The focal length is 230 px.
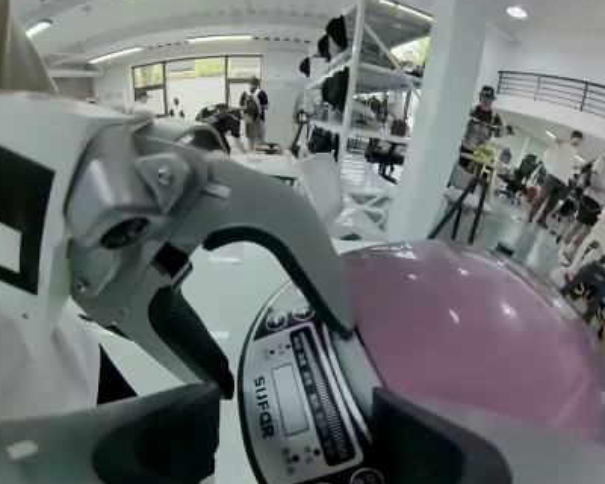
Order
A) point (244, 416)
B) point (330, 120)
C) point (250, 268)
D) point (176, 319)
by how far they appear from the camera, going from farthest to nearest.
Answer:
point (330, 120), point (250, 268), point (176, 319), point (244, 416)

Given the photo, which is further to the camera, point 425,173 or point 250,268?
point 425,173

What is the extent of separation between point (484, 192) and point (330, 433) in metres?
1.745

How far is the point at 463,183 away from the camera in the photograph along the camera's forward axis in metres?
1.340

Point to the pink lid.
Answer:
[472, 335]

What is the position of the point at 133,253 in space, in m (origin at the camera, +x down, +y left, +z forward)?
(0.003, 0.083, 0.097)

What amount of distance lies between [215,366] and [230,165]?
12.3cm

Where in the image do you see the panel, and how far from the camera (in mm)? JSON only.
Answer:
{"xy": [309, 419], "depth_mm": 90}

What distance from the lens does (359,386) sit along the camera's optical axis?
3.91 inches

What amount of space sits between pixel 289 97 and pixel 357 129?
15.556 feet

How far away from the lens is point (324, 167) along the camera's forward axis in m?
1.238

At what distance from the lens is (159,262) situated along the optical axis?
4.29 inches

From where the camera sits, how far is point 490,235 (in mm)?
2361

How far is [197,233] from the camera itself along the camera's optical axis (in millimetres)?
104

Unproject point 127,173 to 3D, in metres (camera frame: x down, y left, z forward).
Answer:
(-0.029, 0.067, 0.075)

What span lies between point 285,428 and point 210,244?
99 millimetres

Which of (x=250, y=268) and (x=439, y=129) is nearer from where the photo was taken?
(x=250, y=268)

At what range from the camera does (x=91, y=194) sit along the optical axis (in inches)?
2.60

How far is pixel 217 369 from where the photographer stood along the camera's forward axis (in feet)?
0.424
